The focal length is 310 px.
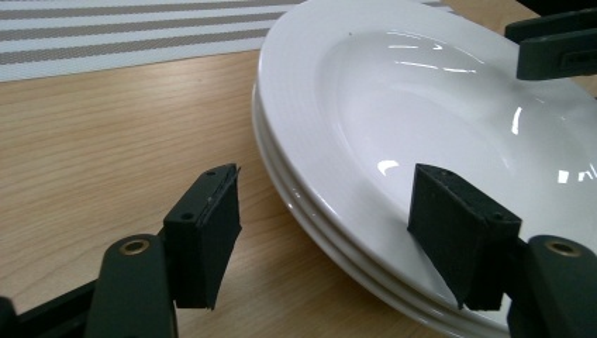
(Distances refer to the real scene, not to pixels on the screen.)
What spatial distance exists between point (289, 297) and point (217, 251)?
0.198 ft

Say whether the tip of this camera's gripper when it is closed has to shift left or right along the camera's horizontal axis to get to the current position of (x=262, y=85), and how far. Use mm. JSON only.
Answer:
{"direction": "left", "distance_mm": 24}

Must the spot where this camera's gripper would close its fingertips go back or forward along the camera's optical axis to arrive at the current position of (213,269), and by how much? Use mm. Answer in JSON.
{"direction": "back", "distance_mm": 34}

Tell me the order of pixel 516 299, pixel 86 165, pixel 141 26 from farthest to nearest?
pixel 141 26 → pixel 86 165 → pixel 516 299

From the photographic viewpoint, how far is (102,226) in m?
0.129

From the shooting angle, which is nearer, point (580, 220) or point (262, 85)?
point (262, 85)

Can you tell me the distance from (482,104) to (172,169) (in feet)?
0.643

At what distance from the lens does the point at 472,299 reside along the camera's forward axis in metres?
0.069

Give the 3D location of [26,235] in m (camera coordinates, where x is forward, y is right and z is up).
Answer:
(0.121, -0.109, -0.027)

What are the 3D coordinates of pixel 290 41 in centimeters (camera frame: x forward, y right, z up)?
(15.1, -0.4, 6.3)

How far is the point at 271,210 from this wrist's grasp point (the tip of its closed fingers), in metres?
0.048

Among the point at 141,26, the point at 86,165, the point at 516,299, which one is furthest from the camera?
the point at 141,26

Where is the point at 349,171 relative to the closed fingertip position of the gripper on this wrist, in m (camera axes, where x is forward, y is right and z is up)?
(0.006, 0.010, 0.007)

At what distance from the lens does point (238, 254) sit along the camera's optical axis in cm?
13.6

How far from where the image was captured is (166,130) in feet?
0.546

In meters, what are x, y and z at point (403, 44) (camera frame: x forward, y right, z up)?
(0.199, 0.068, 0.082)

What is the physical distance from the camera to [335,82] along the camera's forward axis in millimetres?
166

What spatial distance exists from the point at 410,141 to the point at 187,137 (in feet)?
0.409

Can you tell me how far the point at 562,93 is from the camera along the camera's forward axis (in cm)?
19.6

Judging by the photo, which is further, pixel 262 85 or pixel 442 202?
pixel 262 85

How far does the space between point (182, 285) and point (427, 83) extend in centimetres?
19.2

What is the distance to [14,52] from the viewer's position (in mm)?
173

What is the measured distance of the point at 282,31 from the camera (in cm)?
15.2

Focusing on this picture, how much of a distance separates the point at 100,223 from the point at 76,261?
17 millimetres

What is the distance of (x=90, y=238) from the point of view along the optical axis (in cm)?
12.6

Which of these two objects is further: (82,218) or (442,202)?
(82,218)

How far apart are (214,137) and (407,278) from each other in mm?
124
